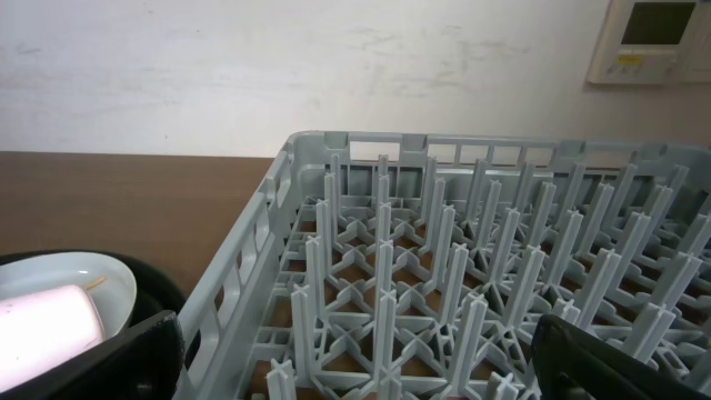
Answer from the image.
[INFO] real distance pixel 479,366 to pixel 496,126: 439 millimetres
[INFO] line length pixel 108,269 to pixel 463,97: 529 millimetres
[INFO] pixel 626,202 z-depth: 447 millimetres
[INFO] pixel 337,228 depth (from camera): 426 millimetres
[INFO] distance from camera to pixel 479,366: 266 millimetres
